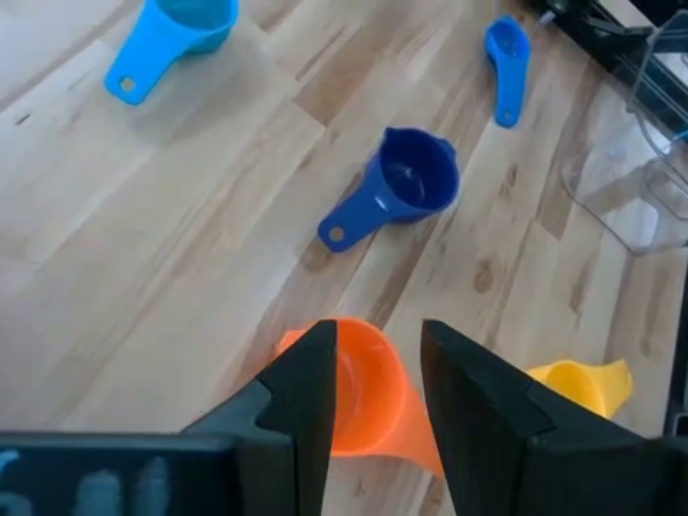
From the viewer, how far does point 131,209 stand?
326mm

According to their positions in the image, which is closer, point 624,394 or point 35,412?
point 35,412

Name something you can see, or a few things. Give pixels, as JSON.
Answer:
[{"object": "orange cup", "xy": [377, 394]}]

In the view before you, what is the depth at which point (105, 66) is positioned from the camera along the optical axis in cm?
35.0

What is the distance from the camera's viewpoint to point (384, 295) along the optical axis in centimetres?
38.7

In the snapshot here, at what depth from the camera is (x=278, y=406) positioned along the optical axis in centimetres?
6.5

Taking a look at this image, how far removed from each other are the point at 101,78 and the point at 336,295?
0.794 feet

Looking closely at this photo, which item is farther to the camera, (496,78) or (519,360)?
(496,78)

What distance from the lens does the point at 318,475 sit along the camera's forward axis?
0.078 meters

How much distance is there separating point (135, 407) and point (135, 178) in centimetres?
15.9

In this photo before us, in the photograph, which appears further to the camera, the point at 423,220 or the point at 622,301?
the point at 622,301

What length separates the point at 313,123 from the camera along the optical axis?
411 millimetres

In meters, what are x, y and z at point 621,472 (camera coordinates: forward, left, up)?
(0.043, -0.026, -0.020)

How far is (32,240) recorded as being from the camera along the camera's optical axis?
0.295m

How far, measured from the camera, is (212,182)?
357 mm

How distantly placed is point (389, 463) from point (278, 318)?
136 mm

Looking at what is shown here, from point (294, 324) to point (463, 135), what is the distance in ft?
0.902

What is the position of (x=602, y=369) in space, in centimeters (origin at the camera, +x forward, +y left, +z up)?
(40.8, -22.9, -9.8)
